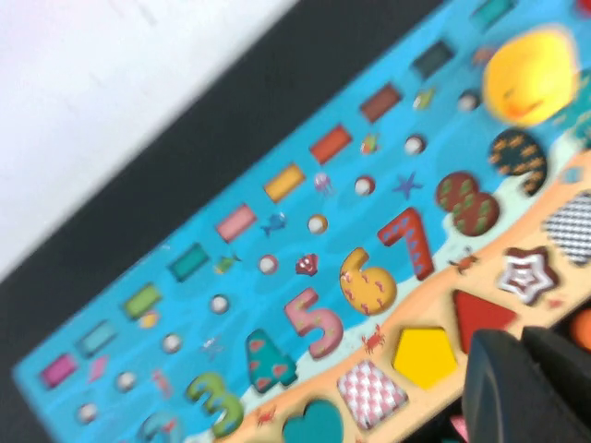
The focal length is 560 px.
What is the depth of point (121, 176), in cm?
37.3
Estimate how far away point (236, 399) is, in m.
0.344
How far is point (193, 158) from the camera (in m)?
0.366
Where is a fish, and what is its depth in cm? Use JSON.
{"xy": [278, 221], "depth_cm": 35.1}
